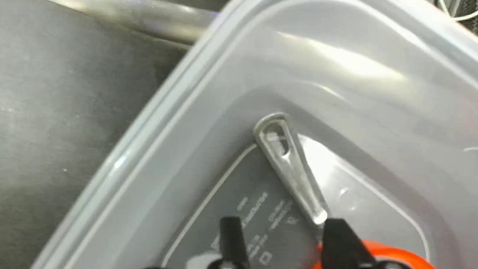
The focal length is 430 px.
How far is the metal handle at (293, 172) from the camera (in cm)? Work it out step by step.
Real span ≈ 1.5 cm
Endpoints: (280, 180), (308, 164)
Span in pixels = √((308 - 280)² + (180 - 164)²) = 32 px
Distance = focal length × real span / span in pixels = 430 × 1.5 / 32 = 20.2 cm
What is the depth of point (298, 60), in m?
0.193
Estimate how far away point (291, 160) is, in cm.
20.8
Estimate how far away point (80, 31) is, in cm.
21.1
